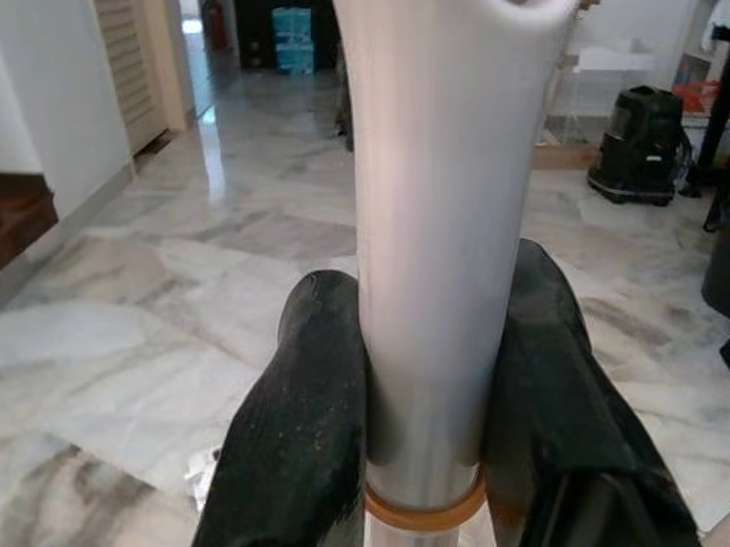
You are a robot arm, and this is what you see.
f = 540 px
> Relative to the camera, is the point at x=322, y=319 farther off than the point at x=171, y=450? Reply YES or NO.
NO
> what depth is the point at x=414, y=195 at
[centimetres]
6.1 cm
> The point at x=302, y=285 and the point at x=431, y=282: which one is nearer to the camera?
the point at x=431, y=282
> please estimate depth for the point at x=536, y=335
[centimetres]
7.6 cm
